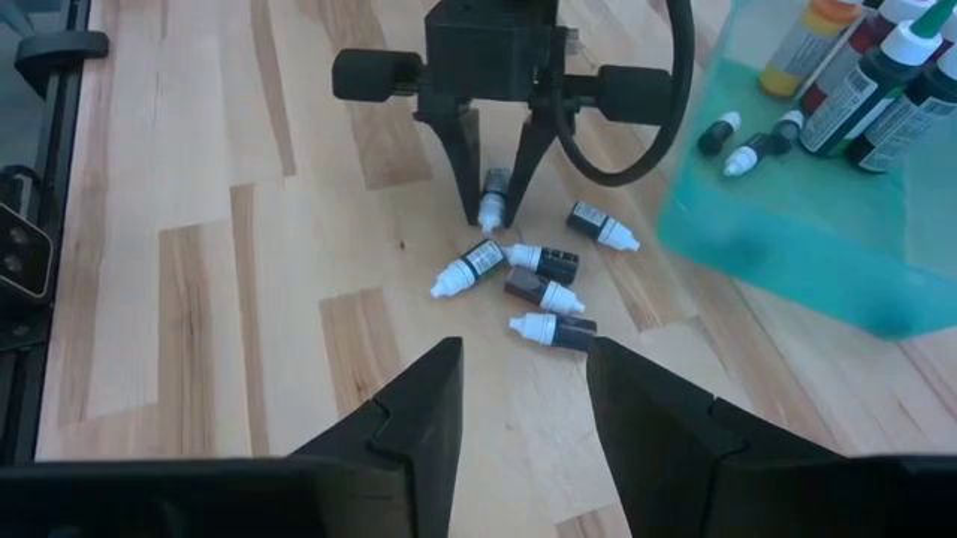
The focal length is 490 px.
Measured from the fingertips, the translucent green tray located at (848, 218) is 35.6 centimeters away.
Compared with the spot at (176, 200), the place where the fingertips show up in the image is lower.
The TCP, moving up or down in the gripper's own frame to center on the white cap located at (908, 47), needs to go 8.2 centimeters up.
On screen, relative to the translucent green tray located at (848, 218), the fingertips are lower.
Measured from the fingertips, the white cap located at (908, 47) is 36.0 centimeters away.
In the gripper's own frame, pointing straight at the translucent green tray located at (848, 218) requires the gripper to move down.
